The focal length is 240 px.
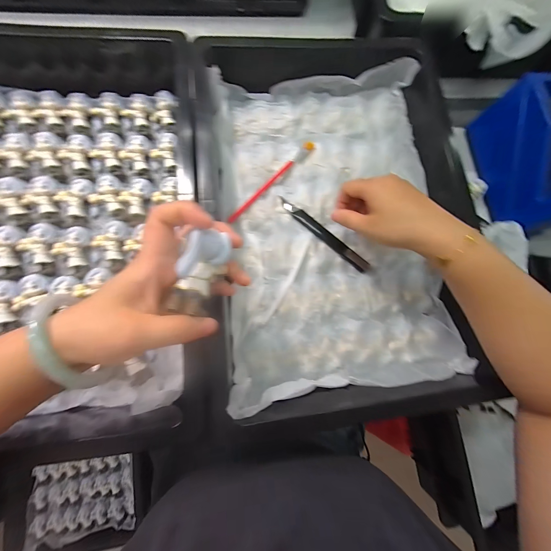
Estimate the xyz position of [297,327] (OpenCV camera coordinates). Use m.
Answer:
(0.027, 0.063, 0.289)

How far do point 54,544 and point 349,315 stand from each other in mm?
954

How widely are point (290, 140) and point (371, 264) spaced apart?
0.686 ft

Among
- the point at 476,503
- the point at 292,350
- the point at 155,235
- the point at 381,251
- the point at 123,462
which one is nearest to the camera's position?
the point at 155,235

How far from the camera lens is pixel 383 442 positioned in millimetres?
641

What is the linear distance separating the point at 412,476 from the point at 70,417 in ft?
2.313

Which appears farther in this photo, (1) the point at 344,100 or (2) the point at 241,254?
(1) the point at 344,100

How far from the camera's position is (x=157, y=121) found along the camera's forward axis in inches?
13.41

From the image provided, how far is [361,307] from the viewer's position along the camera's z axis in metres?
0.301

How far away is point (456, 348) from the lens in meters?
0.288

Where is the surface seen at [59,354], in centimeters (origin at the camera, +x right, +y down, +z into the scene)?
(-12.6, 4.6, 14.0)

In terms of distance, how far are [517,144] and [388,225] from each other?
0.275 metres

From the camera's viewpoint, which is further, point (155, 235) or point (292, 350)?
point (292, 350)

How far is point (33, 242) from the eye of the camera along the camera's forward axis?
0.943 feet

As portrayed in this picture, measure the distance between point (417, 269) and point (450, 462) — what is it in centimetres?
41.9

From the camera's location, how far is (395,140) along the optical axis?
34.7 cm

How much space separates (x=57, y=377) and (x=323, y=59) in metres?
0.457

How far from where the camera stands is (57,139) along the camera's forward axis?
0.312 meters

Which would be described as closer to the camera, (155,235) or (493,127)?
(155,235)

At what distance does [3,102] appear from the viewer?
12.35 inches

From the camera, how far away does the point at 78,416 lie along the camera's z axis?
0.879ft

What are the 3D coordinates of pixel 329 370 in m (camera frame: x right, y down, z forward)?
(0.065, 0.114, 0.289)

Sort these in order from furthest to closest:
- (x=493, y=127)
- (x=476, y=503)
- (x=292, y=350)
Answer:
(x=476, y=503) → (x=493, y=127) → (x=292, y=350)
